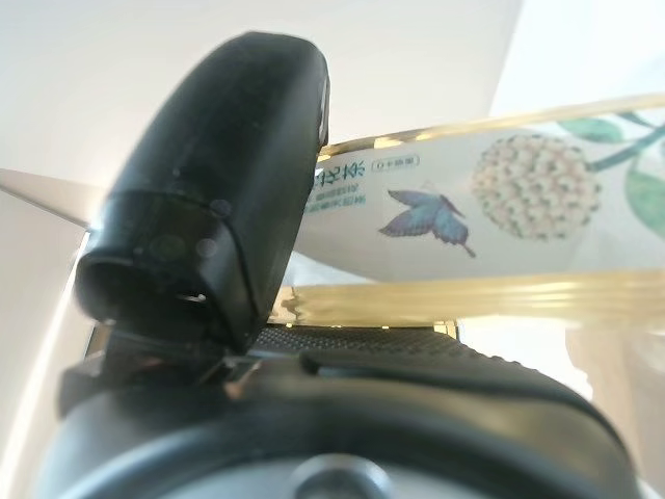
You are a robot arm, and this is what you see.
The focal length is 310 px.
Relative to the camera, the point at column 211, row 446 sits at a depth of 43 millimeters.
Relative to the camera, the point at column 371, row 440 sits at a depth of 42 millimeters.
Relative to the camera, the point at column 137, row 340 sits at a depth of 54 millimeters.
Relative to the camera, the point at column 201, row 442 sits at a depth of 43 millimeters.
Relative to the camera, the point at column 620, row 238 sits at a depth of 72 millimeters.
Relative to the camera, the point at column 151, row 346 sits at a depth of 54 millimeters.
